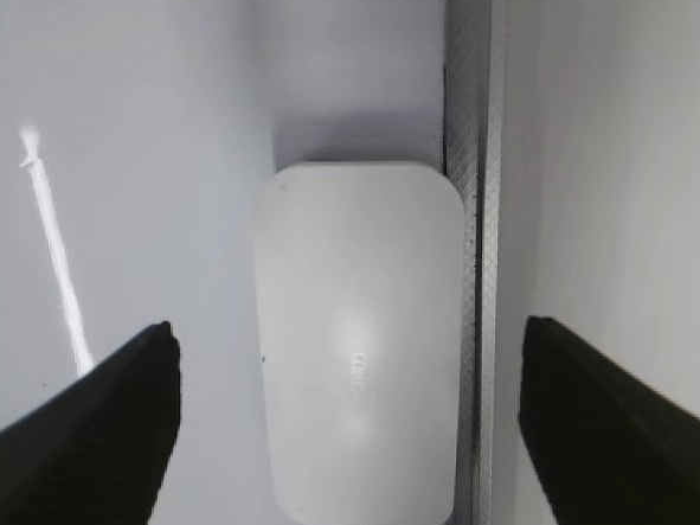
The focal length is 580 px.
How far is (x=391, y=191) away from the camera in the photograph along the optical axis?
0.180 meters

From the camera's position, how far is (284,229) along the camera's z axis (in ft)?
0.615

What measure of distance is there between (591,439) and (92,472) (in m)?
0.074

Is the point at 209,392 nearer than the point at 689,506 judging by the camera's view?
No

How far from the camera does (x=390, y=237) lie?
7.26 inches

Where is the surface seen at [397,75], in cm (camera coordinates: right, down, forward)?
(1.5, -6.1, 18.6)

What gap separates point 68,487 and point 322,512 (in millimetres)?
161

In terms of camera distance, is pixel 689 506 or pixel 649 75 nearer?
pixel 689 506

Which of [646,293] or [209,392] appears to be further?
[209,392]

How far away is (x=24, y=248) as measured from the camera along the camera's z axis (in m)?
0.230

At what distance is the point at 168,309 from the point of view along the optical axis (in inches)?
9.18

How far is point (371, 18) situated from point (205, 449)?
0.623 ft

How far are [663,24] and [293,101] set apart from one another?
117 mm

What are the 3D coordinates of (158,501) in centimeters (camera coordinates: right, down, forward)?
(-8.8, 10.9, 27.4)

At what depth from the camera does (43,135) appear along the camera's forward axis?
0.210 meters

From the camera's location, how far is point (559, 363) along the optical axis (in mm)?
100

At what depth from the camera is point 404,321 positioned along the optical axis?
19.3 cm

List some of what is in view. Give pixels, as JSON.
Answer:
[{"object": "eraser", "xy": [361, 343]}]
